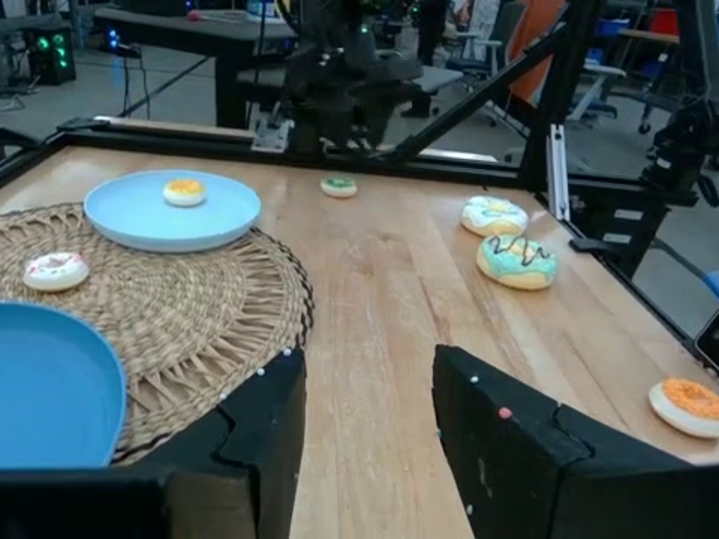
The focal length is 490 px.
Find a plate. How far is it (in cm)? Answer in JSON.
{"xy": [134, 217], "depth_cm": 51.6}
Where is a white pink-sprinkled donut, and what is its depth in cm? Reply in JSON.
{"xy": [54, 271], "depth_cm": 39.7}
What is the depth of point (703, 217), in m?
3.003
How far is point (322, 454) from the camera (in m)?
0.298
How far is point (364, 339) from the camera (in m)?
0.401
